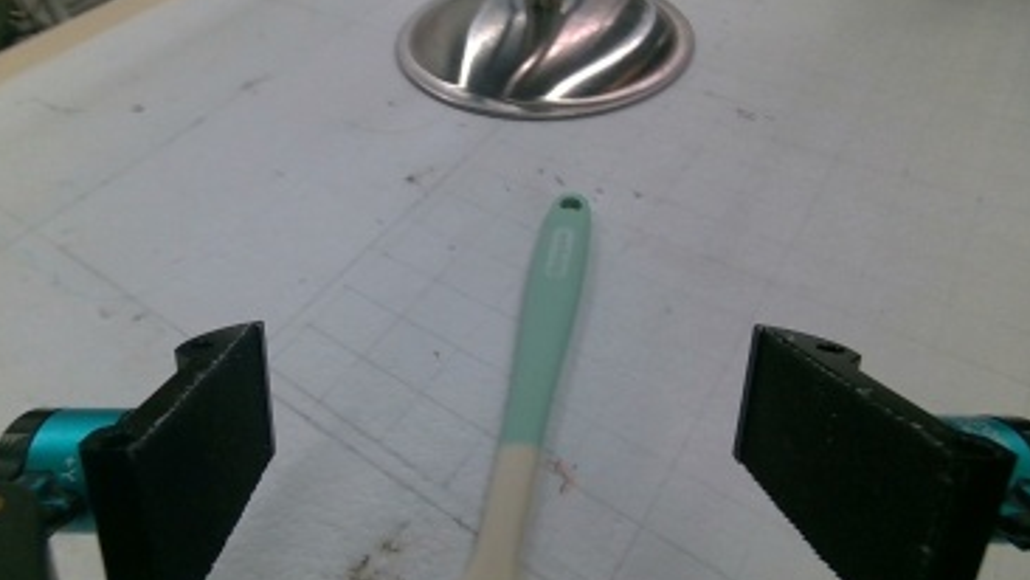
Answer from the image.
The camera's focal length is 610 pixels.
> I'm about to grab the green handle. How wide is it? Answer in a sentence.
To grasp the green handle, the gripper must open about 0.6 in.
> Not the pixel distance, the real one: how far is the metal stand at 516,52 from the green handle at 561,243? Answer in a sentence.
As the crow flies, the metal stand at 516,52 to the green handle at 561,243 is 5.1 in.
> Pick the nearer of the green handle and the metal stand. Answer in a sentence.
In the comparison between the green handle and the metal stand, the closer to the camera is the green handle.
